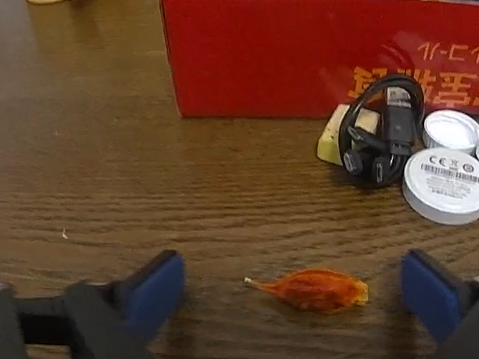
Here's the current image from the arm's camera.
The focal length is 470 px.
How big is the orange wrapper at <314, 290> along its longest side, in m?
Roughly 0.037 m.
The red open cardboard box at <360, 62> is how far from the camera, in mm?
Roughly 216 mm.
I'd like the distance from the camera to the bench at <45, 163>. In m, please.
Roughly 0.215 m.
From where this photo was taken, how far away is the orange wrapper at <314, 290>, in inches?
Roughly 6.0 in.
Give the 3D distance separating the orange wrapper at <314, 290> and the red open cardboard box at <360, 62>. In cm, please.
Roughly 11.0 cm.
